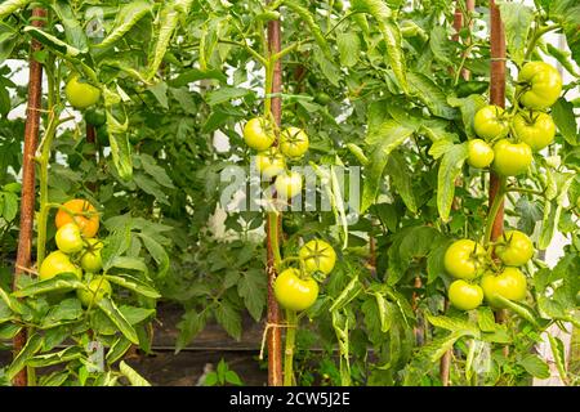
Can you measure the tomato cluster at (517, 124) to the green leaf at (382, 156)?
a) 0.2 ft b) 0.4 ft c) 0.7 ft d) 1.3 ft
c
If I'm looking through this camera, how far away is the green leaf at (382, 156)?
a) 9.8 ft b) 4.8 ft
b
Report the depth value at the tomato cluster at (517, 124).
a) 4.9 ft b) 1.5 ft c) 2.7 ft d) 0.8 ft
a
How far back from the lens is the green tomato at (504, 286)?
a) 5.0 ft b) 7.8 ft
a
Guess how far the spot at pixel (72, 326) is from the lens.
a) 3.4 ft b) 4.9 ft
b
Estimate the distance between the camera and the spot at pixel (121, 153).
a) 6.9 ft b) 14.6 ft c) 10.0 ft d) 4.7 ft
d
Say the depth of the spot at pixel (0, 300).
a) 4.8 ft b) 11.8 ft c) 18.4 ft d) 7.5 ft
a
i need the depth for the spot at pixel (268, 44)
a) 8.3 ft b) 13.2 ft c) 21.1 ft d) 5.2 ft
d
